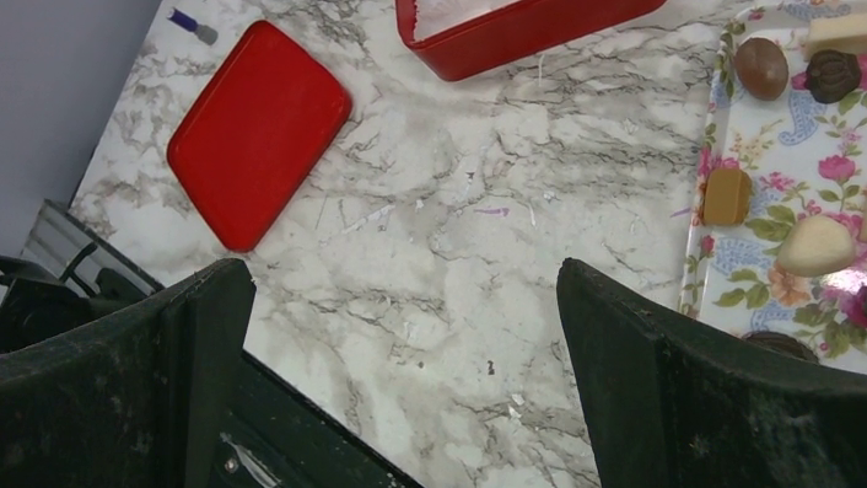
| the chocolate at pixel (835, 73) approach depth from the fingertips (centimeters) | 15 |
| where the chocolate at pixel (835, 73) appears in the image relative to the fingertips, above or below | above |
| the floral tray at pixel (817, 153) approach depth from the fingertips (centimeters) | 12 |
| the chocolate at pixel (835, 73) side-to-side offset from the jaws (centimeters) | 23 right |
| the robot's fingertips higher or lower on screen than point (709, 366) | higher |
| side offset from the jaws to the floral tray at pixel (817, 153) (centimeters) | 22 right |
